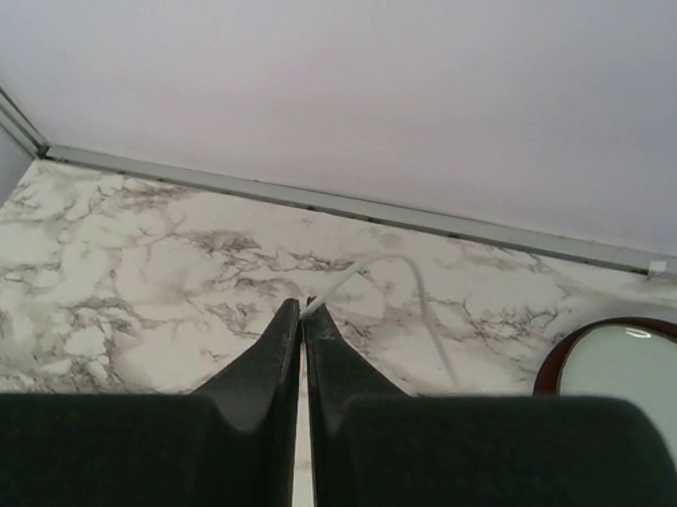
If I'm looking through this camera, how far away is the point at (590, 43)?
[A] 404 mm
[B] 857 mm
[A]
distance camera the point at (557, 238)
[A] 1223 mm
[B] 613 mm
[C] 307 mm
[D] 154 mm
[B]
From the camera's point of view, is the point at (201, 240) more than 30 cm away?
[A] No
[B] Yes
[B]
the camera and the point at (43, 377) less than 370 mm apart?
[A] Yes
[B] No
[B]
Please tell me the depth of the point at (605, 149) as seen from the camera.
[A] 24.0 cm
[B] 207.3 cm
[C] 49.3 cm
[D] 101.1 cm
[C]
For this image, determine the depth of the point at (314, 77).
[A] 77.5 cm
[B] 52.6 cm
[B]
